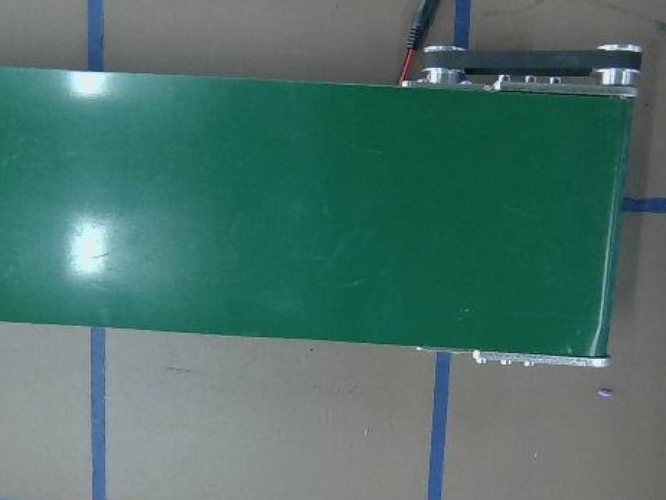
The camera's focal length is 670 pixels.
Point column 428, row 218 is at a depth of 38 centimetres.
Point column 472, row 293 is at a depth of 38 centimetres.
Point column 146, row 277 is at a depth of 40 centimetres.
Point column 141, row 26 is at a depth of 45 centimetres.
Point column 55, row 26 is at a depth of 46 centimetres.
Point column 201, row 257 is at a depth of 40 centimetres.
